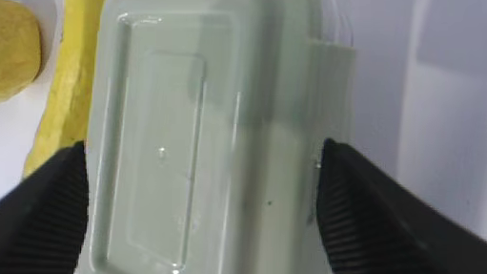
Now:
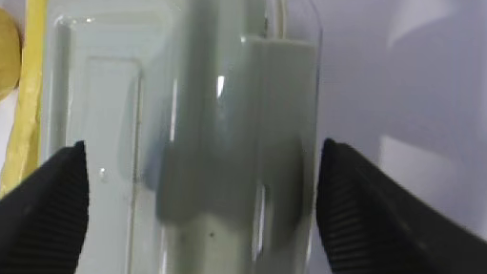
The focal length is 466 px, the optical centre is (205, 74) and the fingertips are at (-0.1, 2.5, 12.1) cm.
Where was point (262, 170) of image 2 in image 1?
[315, 150]
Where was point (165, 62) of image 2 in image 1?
[231, 58]
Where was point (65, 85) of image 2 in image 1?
[123, 75]
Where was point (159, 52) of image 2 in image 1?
[225, 50]
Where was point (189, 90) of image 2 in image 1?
[254, 82]
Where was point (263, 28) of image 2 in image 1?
[322, 33]
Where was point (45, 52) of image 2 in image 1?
[90, 46]
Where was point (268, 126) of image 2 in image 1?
[322, 114]
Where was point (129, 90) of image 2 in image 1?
[192, 81]
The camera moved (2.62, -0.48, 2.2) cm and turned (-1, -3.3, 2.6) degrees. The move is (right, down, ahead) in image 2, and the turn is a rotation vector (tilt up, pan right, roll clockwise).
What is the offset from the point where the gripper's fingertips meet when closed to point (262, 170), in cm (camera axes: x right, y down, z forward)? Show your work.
Same point in image 1: (315, 150)
Lens distortion: small
With the camera's turn undone = (315, 150) rotated by (1, 3.3, -2.6) degrees = (347, 137)
Parallax in x = 347 - 262 = 85 px
Pixels from centre = 347 - 205 = 142 px
Depth = (focal length · move right - pixels from centre · move ahead) / parallax = (466 · 2.62 - 142 · 2.2) / 85 = (1220.92 - 312.4) / 85 = 908.52 / 85 = 10.7 cm
Right of the camera = (x - centre x) · depth / focal length = (262 - 205) · 10.7 / 466 = 1.3 cm
Down from the camera = (y - centre y) · depth / focal length = (170 - 74) · 10.7 / 466 = 2.2 cm
From the fingertips = (right, down, depth) - fingertips = (1.3, 2.2, 10.7) - (-0.1, 2.5, 12.1) = (1.4, -0.3, -1.4) cm
If I closed now, would that point be between the fingertips? yes
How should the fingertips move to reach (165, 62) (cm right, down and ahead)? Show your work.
Same point in image 1: (231, 58)
Lens distortion: small
With the camera's turn undone = (231, 58) rotated by (1, 3.3, -2.6) degrees = (257, 48)
Parallax in x = 257 - 165 = 92 px
Pixels from centre = 257 - 205 = 52 px
Depth = (focal length · move right - pixels from centre · move ahead) / parallax = (466 · 2.62 - 52 · 2.2) / 92 = (1220.92 - 114.4) / 92 = 1106.52 / 92 = 12.0 cm
Right of the camera = (x - centre x) · depth / focal length = (165 - 205) · 12.0 / 466 = -1.0 cm
Down from the camera = (y - centre y) · depth / focal length = (62 - 74) · 12.0 / 466 = -0.3 cm
From the fingertips = (right, down, depth) - fingertips = (-1.0, -0.3, 12.0) - (-0.1, 2.5, 12.1) = (-0.9, -2.8, -0.1) cm
If I closed now, would that point be between the fingertips? no
